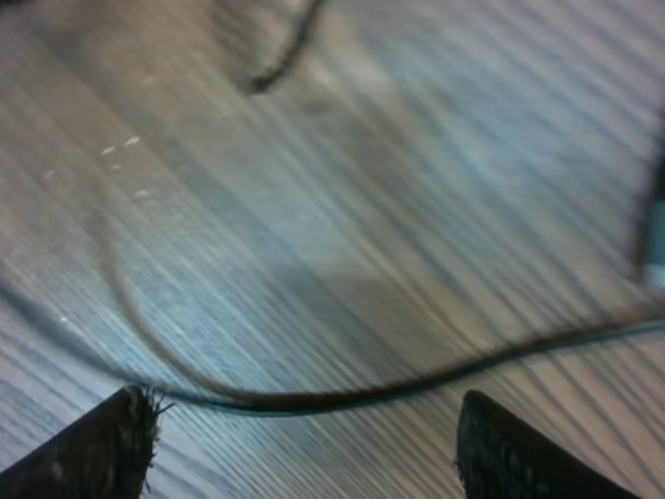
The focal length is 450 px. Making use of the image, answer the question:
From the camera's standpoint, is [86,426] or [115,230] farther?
[115,230]

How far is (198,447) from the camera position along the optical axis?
18.4cm

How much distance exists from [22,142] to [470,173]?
170 millimetres

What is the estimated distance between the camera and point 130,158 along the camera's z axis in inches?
6.55

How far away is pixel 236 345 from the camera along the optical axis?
0.573ft

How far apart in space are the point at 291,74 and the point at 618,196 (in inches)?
4.61

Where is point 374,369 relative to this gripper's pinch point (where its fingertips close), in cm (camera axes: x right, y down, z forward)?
(2.0, 1.1, 7.5)

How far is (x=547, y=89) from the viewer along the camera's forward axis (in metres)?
0.148

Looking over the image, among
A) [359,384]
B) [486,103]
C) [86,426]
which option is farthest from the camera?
[359,384]

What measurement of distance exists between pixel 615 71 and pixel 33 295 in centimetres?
23.0

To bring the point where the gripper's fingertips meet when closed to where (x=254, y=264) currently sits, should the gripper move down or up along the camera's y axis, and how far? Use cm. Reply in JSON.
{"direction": "up", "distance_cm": 2.9}

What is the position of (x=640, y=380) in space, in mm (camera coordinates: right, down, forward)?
(108, 46, 161)

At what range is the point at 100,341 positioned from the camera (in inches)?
7.12

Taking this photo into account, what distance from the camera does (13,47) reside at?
16.4 centimetres

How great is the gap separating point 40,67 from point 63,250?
71mm

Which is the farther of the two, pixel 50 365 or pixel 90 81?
pixel 50 365

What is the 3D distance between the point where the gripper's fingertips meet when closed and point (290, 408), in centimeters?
8.7

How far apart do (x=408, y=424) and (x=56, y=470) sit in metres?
0.135

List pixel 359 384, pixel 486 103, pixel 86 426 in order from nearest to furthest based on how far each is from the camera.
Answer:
pixel 86 426
pixel 486 103
pixel 359 384

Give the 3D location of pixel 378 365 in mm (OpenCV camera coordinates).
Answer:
(17, 43, 170)

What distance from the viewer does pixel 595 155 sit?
0.493 feet

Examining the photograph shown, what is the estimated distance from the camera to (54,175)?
17.1cm

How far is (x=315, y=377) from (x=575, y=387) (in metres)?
0.094

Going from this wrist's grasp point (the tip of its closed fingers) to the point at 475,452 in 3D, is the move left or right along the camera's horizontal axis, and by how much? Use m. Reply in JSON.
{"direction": "right", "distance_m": 0.032}

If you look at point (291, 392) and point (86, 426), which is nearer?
point (86, 426)

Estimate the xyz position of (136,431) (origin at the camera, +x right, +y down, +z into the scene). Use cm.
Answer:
(-3.9, 3.7, 8.8)

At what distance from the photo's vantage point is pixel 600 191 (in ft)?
0.498
